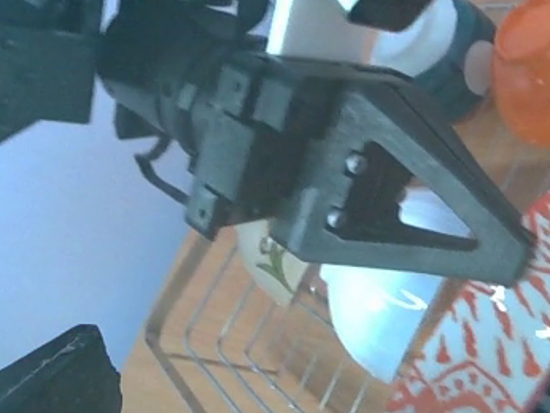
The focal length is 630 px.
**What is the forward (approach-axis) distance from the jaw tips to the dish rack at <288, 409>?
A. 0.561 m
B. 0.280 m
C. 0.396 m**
B

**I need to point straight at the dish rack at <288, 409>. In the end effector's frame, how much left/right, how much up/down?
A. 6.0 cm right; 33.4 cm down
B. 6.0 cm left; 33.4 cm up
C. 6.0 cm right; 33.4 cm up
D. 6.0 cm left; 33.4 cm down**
D

